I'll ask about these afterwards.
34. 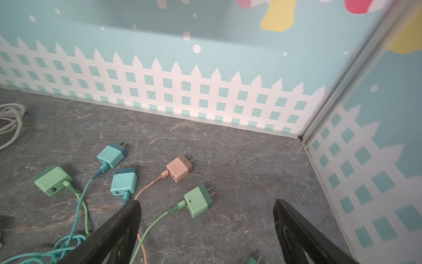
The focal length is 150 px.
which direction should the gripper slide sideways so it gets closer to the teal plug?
Left
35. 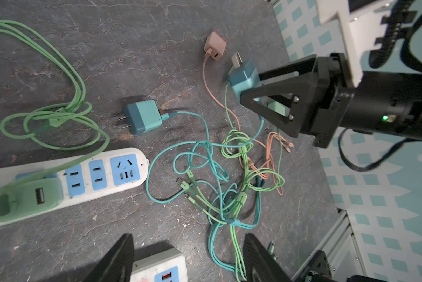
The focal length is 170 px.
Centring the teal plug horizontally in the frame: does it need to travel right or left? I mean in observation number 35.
Right
